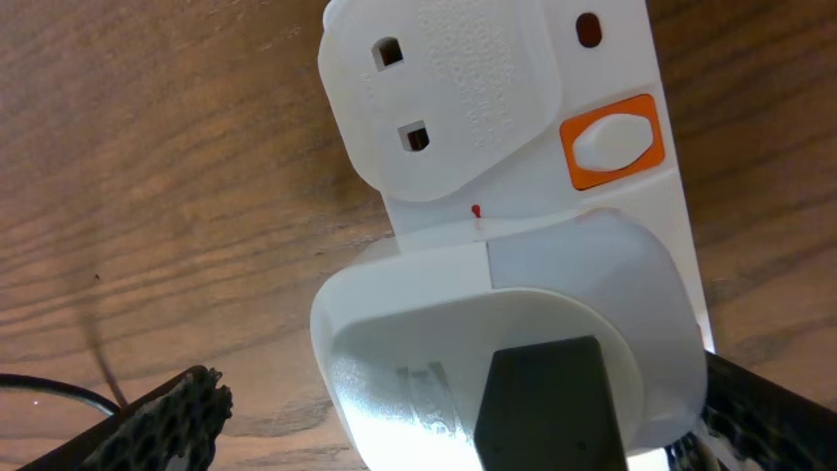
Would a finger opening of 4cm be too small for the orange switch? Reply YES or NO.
NO.
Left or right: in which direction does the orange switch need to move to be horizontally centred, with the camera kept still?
left
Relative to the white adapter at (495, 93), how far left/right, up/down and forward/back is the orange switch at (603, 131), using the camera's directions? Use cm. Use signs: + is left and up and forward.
-2.3, -0.7, 0.1
